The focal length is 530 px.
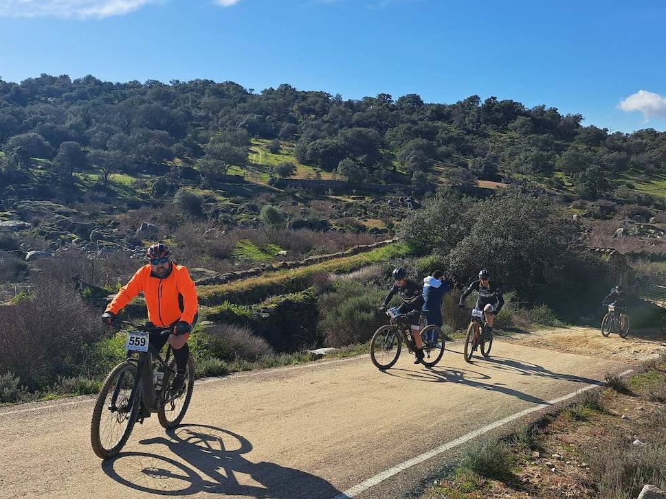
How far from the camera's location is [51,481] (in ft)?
14.7

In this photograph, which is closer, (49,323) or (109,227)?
(49,323)

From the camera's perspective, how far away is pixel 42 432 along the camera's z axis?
5616 mm

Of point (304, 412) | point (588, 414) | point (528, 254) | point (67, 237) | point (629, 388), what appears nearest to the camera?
point (304, 412)

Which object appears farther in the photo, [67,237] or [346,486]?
[67,237]

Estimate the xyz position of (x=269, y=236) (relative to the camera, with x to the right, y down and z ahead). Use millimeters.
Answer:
(-4977, -1012, 40599)

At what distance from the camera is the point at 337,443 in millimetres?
6151

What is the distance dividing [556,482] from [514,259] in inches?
680

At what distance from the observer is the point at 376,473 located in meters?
5.50

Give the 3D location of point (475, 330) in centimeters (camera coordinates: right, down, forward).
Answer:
(298, 171, 1173)

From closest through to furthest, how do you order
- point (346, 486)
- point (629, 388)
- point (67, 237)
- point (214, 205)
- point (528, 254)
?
point (346, 486)
point (629, 388)
point (528, 254)
point (67, 237)
point (214, 205)

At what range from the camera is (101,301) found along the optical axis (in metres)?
18.0

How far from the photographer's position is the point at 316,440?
6166 mm

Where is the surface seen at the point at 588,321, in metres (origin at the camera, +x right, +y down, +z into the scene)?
(9.36, 2.65, 20.80)

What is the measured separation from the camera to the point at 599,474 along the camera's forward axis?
614 cm

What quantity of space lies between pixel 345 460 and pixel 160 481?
1950 millimetres

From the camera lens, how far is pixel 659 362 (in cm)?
1296

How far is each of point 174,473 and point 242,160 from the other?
241 feet

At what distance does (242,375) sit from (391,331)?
2958mm

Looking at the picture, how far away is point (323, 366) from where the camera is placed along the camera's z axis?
10515mm

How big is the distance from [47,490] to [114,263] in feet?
86.7

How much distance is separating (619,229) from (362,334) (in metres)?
36.9

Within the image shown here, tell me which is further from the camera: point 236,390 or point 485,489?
point 236,390
